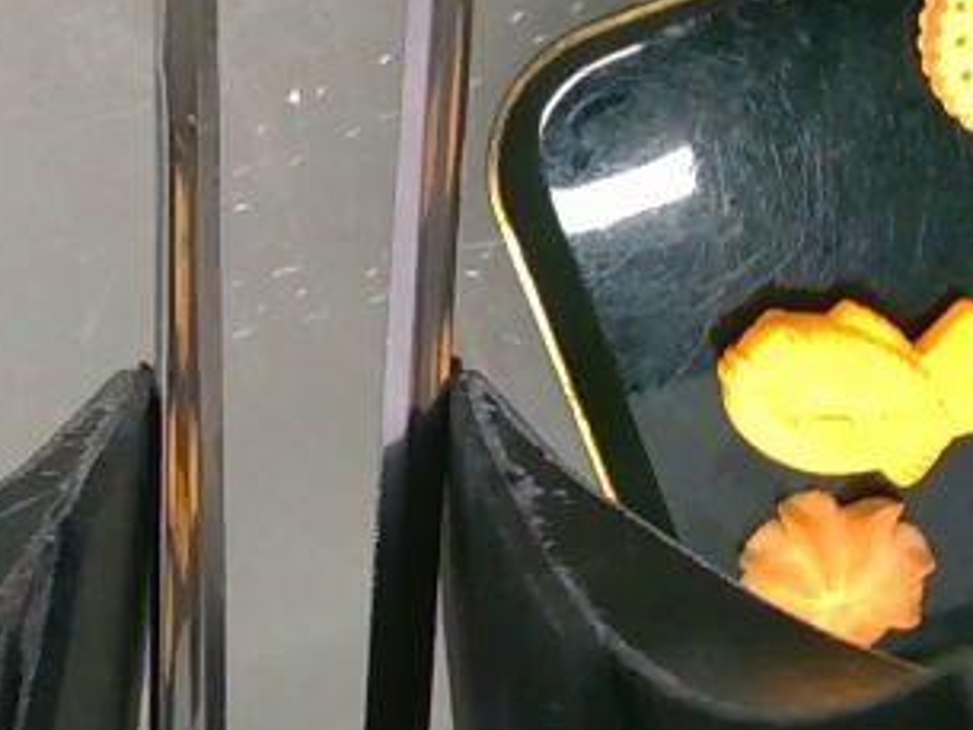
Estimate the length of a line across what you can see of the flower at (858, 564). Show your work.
True span ≈ 4.0 cm
Edges: (770, 520), (924, 597)
Apparent span = √((924 − 770)² + (597 − 520)²) = 172 px
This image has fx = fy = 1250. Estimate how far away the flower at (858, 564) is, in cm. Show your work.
Depth = focal length × true span ÷ apparent span = 1250 × 4.0 ÷ 172 = 29.1 cm
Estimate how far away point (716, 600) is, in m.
0.082
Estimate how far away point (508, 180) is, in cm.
26.6
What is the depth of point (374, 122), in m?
0.281
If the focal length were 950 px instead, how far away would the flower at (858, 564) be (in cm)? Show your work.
Depth = focal length × true span ÷ apparent span = 950 × 4.0 ÷ 172 = 22.1 cm
